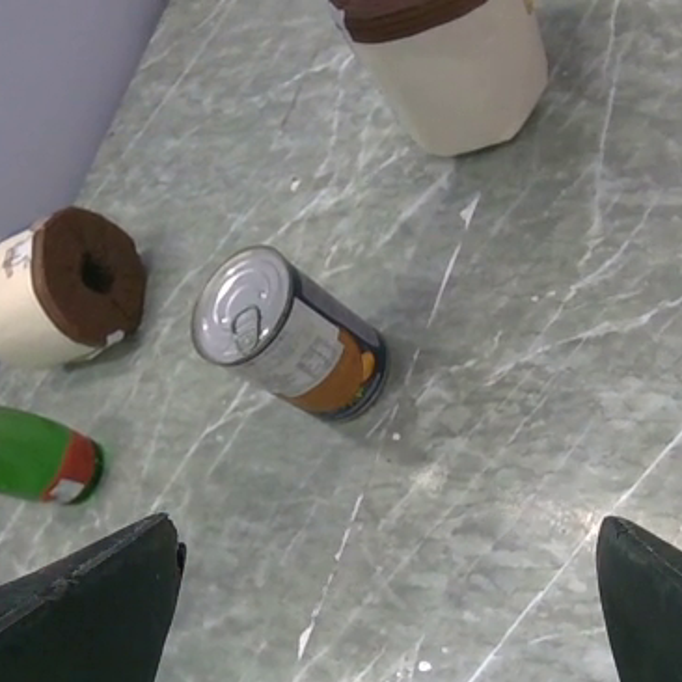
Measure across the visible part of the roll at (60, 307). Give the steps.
True size ≈ 10.9 cm
Opposite edges: (23, 231), (85, 356)
Size in the image = sqrt((85 - 23)^2 + (356 - 231)^2) = 140 px
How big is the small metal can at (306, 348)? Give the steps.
True size ≈ 12.3 cm
Opposite edges: (209, 283), (377, 395)
Size in the image = sqrt((377 - 209)^2 + (395 - 283)^2) = 202 px
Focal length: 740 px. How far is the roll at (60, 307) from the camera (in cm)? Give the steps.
Distance = focal length * true size / size in the image = 740 * 10.9 / 140 = 57.6 cm
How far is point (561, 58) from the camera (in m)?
0.495
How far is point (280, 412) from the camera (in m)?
0.528
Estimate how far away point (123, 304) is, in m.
0.634
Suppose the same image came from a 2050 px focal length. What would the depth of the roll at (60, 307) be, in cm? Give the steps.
Distance = focal length * true size / size in the image = 2050 * 10.9 / 140 = 159.6 cm
